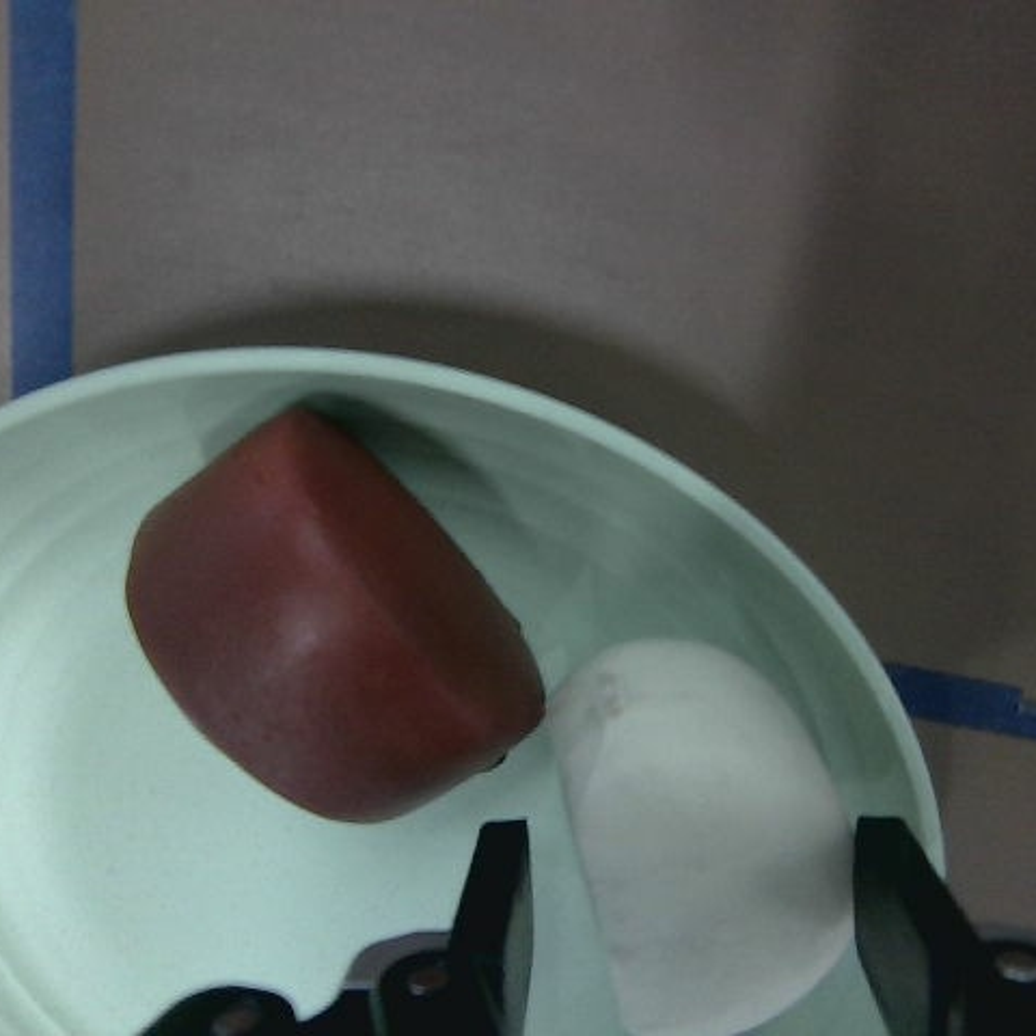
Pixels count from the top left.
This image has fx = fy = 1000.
[request] Can I get the width of the reddish-brown flat-topped bun at (x=329, y=626)? (in cm) Just the number.
[reply] 5.8
[request] Find the distance between the reddish-brown flat-topped bun at (x=329, y=626) and the camera. (in cm) Just the number.
[reply] 13.3
[request] What distance separates the pale green plate from the camera? (in cm) Just the number.
[reply] 19.1
